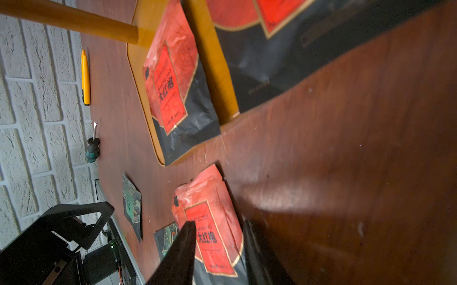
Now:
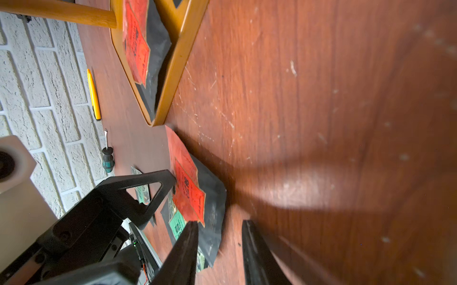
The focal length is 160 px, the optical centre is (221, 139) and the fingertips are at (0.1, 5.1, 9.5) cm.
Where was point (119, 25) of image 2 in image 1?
[142, 44]
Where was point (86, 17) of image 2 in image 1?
[106, 32]
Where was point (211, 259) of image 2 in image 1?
out of view
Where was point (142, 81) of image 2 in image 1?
[165, 128]
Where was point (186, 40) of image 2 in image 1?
[233, 123]
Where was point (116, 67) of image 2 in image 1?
[123, 72]
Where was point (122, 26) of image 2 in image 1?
[146, 51]
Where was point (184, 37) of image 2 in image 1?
[232, 121]
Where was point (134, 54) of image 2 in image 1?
[159, 96]
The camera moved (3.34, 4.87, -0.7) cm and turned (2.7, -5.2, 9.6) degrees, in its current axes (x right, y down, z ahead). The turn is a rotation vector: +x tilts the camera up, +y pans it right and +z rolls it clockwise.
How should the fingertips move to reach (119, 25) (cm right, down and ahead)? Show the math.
Match in image 1: (142, 44)
Lens distortion: small
Without the rotation = (142, 44) rotated by (-2.7, 5.2, -9.6) degrees = (148, 70)
Disparity in y = 70 - 25 = 45 px
Pixels from centre = 70 - 139 = -69 px
Depth = (focal length × move down - pixels from centre × move ahead) / disparity = (160 × 4.87 - (-69) × (-0.7)) / 45 = (779.2 - 48.3) / 45 = 730.9 / 45 = 16.2 cm
Right of the camera ≈ -10.2 cm
Down from the camera ≈ -10.9 cm
From the fingertips = (right, down, depth) - fingertips = (-10.2, -10.9, 16.2) - (0.1, 5.1, 9.5) = (-10.3, -16.0, 6.7) cm
Would the fingertips close on that exact spot? no
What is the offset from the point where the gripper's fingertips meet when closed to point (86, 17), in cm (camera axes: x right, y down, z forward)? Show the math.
Match in image 1: (106, 32)
Lens distortion: small
Without the rotation = (106, 32) rotated by (-2.7, 5.2, -9.6) degrees = (115, 66)
Disparity in y = 66 - 17 = 49 px
Pixels from centre = 66 - 139 = -73 px
Depth = (focal length × move down - pixels from centre × move ahead) / disparity = (160 × 4.87 - (-73) × (-0.7)) / 49 = (779.2 - 51.1) / 49 = 728.1 / 49 = 14.9 cm
Right of the camera ≈ -12.5 cm
Down from the camera ≈ -10.6 cm
From the fingertips = (right, down, depth) - fingertips = (-12.5, -10.6, 14.9) - (0.1, 5.1, 9.5) = (-12.6, -15.7, 5.4) cm
Would the fingertips close on that exact spot? no
